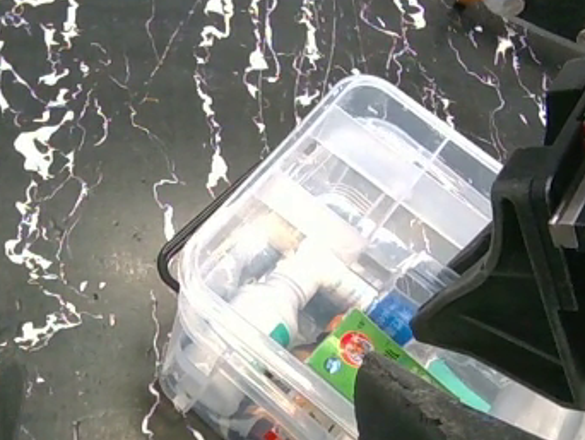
camera-to-surface at (579, 137) distance	21 cm
camera-to-surface at (305, 148) distance	33 cm
camera-to-surface at (419, 57) distance	58 cm
camera-to-surface at (17, 170) distance	43 cm
camera-to-surface at (194, 108) distance	49 cm
camera-to-surface at (389, 411) distance	12 cm
the surface at (305, 148)–the surface at (389, 411) distance	22 cm
